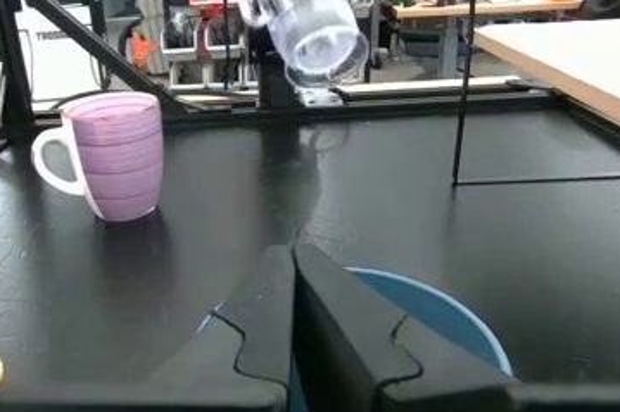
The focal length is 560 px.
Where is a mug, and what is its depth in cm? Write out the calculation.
Position in the image: (297, 4)
Edge pixels: (272, 40), (348, 2)
Apparent size = √((348 − 272)² + (40 − 2)²) = 85 px
Real size ≈ 6.7 cm
Distance = focal length × real size / apparent size = 560 × 6.7 / 85 = 44.1 cm
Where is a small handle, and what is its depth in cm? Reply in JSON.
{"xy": [56, 137], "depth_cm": 51.4}
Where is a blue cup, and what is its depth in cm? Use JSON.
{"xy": [429, 305], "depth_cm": 17.1}
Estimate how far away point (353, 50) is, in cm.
44.6
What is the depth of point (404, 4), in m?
2.485
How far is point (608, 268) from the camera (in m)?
0.393
